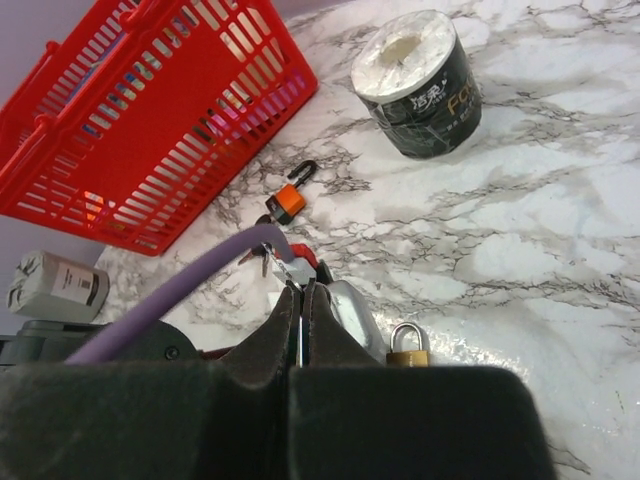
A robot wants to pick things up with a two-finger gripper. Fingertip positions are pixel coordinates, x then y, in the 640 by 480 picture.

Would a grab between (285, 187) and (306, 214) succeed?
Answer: Yes

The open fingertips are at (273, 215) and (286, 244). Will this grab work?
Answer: No

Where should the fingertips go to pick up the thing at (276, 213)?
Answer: [[272, 224], [306, 187]]

